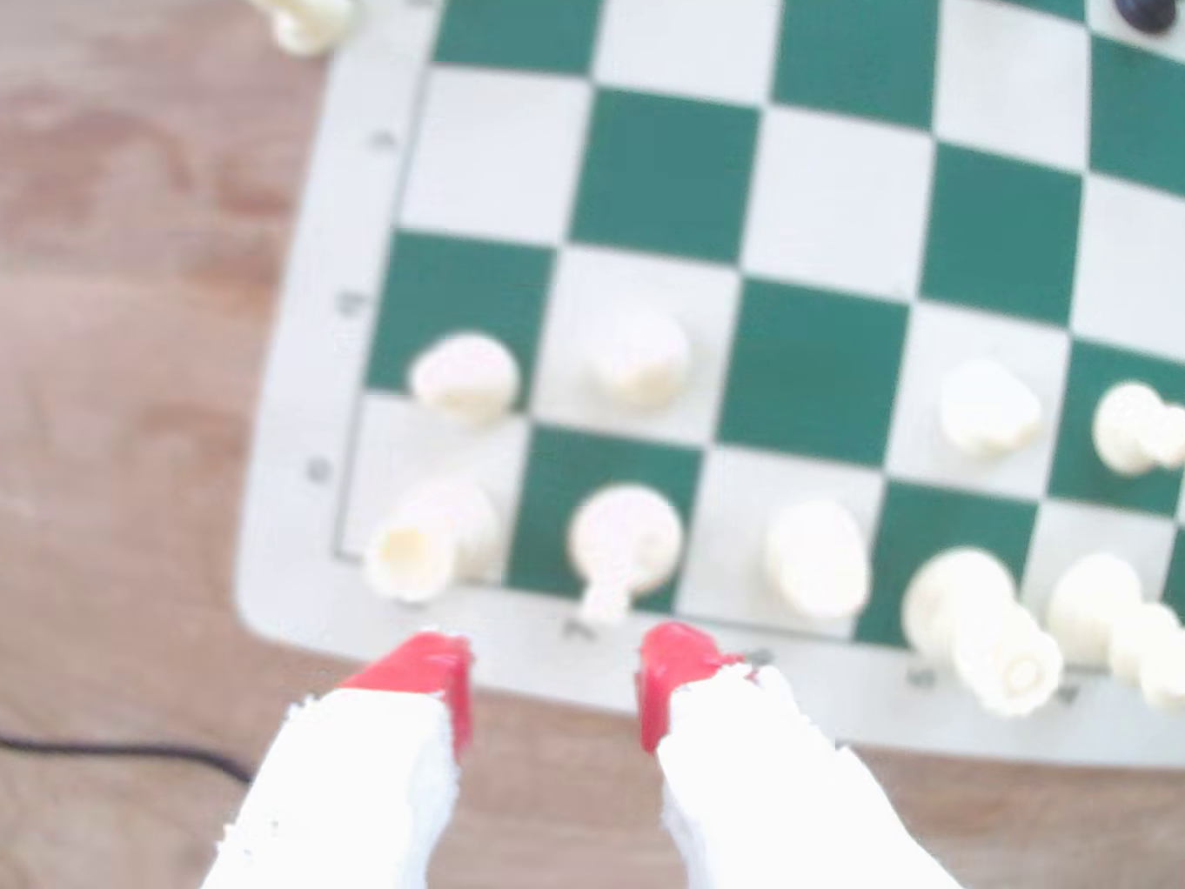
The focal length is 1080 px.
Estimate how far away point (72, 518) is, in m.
0.24
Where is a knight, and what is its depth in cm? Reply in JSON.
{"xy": [623, 535], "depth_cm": 21.1}
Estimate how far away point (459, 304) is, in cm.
22.3
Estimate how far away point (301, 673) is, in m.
0.23
